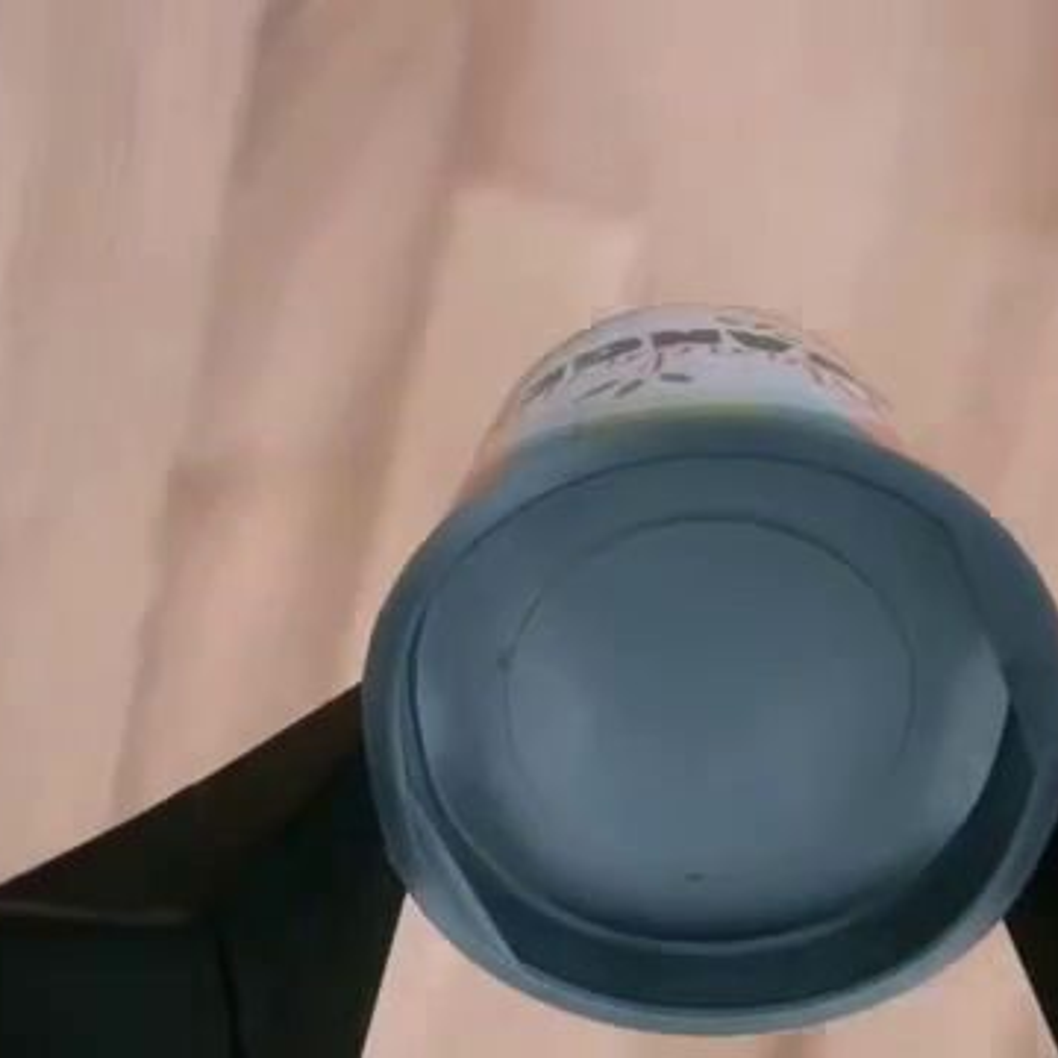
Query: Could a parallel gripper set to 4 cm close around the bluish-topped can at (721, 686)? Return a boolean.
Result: false
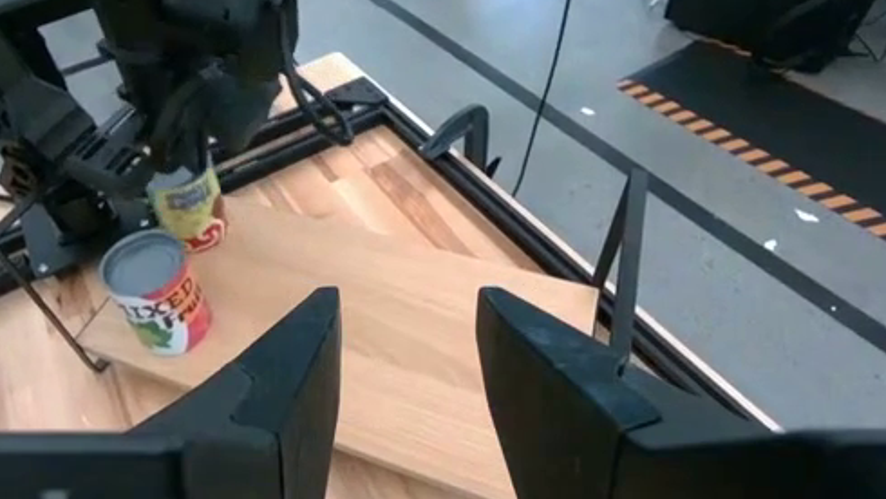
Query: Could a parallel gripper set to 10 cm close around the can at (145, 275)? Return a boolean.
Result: true
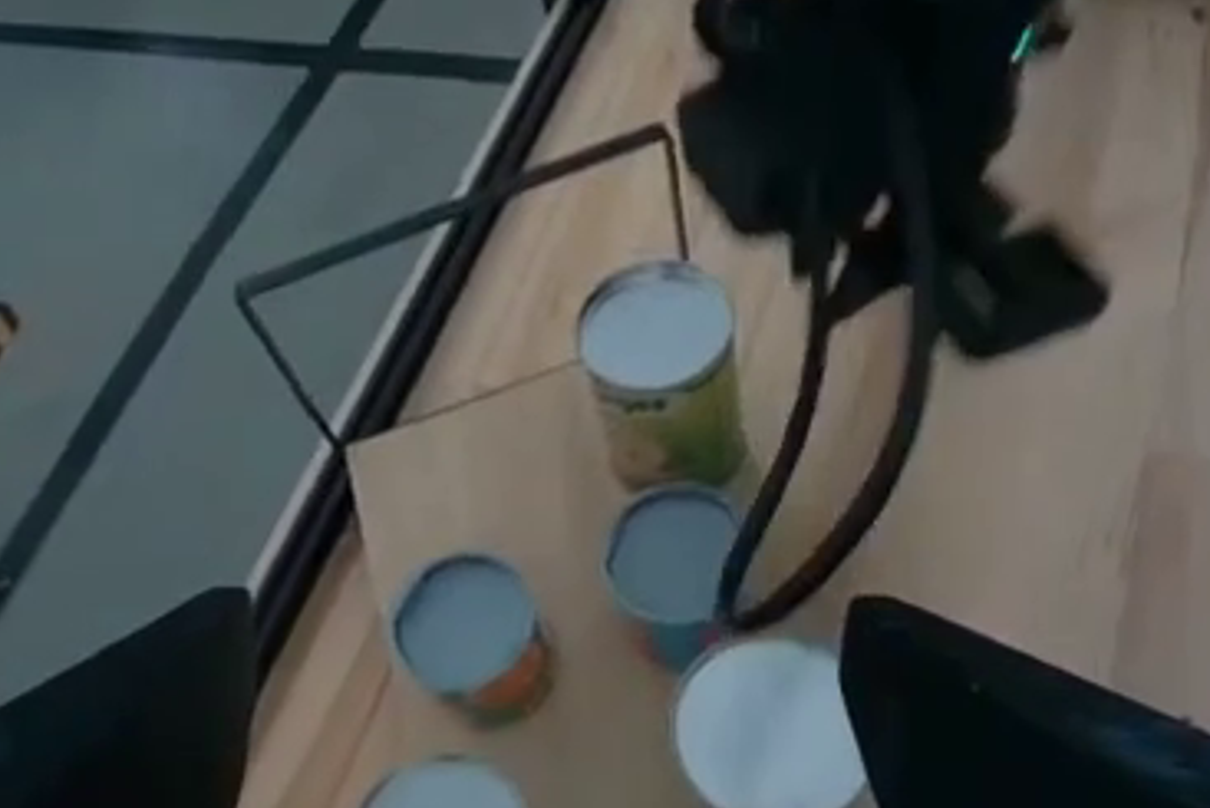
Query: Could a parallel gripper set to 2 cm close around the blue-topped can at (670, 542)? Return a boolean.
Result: false
